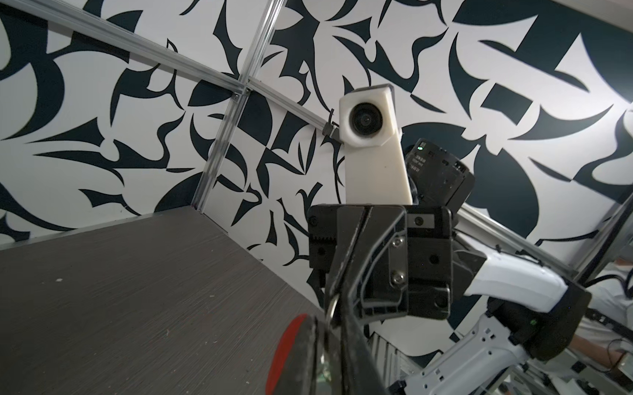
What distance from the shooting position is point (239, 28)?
694 millimetres

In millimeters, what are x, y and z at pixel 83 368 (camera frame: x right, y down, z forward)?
(-344, 236, 392)

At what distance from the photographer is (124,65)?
0.52m

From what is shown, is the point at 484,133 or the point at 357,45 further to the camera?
the point at 357,45

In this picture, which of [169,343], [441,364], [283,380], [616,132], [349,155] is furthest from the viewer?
[616,132]

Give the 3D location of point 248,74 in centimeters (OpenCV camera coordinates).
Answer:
(-21.1, -36.6, 78.1)

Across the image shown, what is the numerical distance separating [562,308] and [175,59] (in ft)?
2.70

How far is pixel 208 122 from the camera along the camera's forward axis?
78.9 centimetres

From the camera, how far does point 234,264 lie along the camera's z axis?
731 mm

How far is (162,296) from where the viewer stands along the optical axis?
1.794 ft

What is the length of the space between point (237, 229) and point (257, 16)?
24.98 inches

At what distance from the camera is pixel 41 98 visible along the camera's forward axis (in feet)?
1.47

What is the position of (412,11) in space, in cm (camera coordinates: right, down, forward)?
(25.3, -45.6, 62.3)

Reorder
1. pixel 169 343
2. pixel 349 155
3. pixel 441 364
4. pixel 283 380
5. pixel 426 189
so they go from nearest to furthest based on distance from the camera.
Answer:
pixel 283 380, pixel 349 155, pixel 426 189, pixel 441 364, pixel 169 343

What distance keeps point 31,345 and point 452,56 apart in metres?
0.96

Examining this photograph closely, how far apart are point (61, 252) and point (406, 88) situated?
0.85m

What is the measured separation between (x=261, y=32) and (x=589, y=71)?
0.84 m

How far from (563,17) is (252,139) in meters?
0.85

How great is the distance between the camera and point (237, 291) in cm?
65.3

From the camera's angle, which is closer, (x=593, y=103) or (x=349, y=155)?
(x=349, y=155)

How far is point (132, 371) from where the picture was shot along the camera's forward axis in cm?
41.6

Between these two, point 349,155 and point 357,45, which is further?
point 357,45

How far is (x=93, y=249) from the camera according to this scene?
56.2 centimetres
